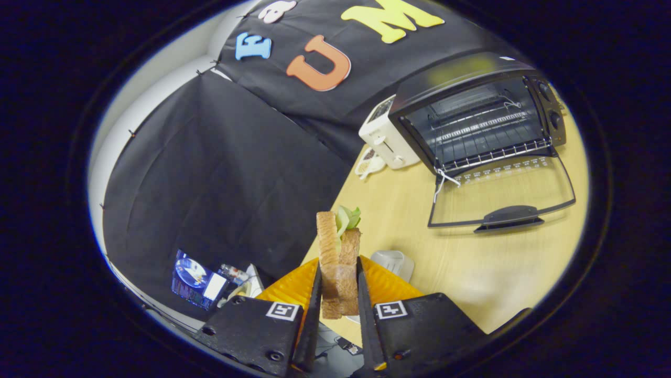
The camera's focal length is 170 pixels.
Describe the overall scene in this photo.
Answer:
A gripper is holding a sandwich in front of a pale wooden table, where a black appliance stands with its door open beside a white one. Black fabric hangs behind, with large colourful letters on it. The view is circular, with dark corners as from a fisheye lens.
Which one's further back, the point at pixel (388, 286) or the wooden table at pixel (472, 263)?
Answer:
The wooden table.
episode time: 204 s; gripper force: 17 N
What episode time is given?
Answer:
204 s
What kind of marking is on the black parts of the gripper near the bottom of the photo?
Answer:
Each black part carries a square black-and-white marker, like a printed tag.
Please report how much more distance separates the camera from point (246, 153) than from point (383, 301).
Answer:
27.1 inches.
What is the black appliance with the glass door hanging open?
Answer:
It is a toaster oven.
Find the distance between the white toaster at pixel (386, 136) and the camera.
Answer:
14.1 inches.
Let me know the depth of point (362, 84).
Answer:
21.6 inches.
